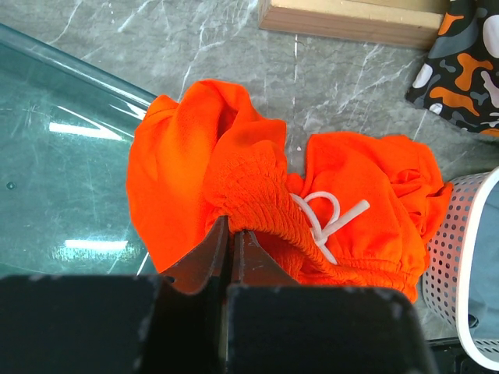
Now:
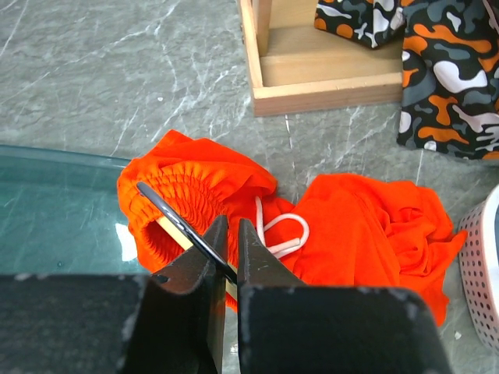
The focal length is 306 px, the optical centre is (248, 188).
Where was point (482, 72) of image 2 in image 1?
out of view
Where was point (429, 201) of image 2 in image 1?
[424, 169]
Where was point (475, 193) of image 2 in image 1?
[458, 165]
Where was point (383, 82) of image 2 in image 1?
[419, 23]
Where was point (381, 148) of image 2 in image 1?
[388, 100]
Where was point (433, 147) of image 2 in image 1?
[437, 110]
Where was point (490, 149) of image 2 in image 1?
[493, 125]
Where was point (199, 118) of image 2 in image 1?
[187, 13]
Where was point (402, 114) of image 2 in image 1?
[425, 66]
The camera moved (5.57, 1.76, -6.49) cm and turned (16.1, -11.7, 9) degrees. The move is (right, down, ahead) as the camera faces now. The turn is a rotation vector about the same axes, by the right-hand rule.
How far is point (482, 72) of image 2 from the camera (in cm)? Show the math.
Same point in image 1: out of view, so can't triangulate
Estimated depth ≈ 32.7 cm
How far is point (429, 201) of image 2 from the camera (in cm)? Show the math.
Same point in image 1: (424, 169)
Lens distortion: small
With the camera's turn undone = (424, 169) rotated by (-16.1, 11.7, -9) degrees = (523, 222)
Disparity in x = 523 − 429 = 94 px
Pixels from centre = 523 − 248 = 275 px
Depth = (focal length × move right − pixels from centre × move ahead) / disparity = (306 × 5.57 − 275 × (-6.49)) / 94 = (1704.42 − (-1784.75)) / 94 = 3489.17 / 94 = 37.1 cm
